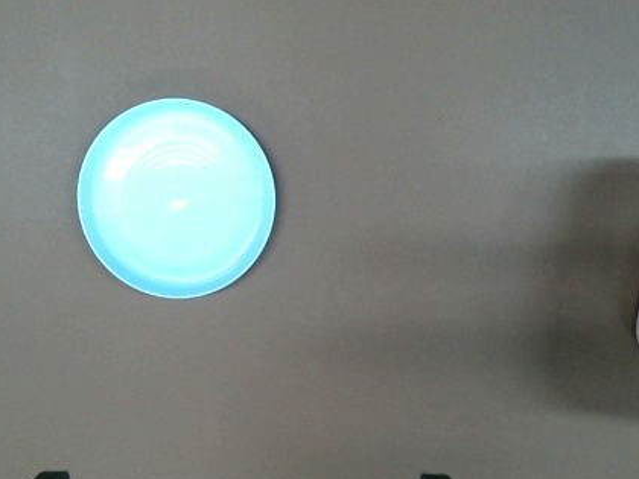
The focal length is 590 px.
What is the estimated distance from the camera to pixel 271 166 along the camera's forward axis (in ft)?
1.869

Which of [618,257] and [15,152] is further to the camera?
[618,257]

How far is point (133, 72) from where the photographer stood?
0.556m

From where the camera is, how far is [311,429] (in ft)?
1.938

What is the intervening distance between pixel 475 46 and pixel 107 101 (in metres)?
0.349

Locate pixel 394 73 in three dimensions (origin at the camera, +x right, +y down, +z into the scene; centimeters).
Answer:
(6.9, -15.4, 57.0)

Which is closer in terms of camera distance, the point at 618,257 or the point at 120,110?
the point at 120,110

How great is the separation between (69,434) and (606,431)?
0.552 m

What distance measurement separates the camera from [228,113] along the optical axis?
56.4 centimetres

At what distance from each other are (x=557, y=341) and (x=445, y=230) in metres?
0.161

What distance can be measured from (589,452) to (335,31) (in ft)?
1.614

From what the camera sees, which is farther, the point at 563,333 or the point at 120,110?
the point at 563,333

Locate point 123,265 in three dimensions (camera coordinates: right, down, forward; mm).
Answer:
(-190, 25, 560)

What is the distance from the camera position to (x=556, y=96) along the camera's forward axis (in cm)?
57.9

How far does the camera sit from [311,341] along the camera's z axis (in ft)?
1.916

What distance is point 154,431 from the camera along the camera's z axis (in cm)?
58.2

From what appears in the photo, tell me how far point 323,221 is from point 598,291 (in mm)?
281

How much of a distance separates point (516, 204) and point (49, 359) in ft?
1.598

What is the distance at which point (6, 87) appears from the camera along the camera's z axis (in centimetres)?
55.0

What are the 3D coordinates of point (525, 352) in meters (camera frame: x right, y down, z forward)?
(0.206, 0.113, 0.596)

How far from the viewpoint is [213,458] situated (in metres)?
0.588
